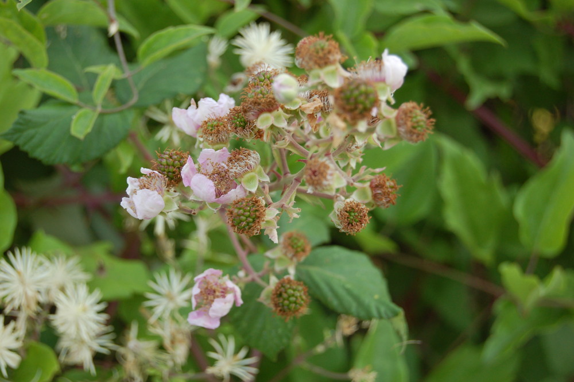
Query: How wide is the green leaf at (470, 200) from the gripper's point of view?
Result: about 2.6 cm
Query: Tell me how far into the scene the unripe green blackberry at (356, 100) sits, measured from the camera.
Result: about 18.0 cm
Query: Set the gripper width for the unripe green blackberry at (356, 100): how wide is it?
Result: about 1.0 cm
Query: Tell me the distance between the camera and the green leaf at (470, 200).
Result: about 32.0 cm
